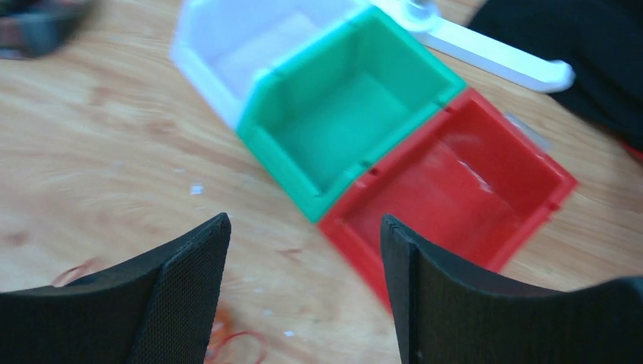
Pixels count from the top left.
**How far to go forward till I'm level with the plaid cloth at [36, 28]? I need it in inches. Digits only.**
10.9

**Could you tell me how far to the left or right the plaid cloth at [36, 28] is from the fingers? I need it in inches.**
left by 12.1

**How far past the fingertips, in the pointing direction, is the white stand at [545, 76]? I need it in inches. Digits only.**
9.5

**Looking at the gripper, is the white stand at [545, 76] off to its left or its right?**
right

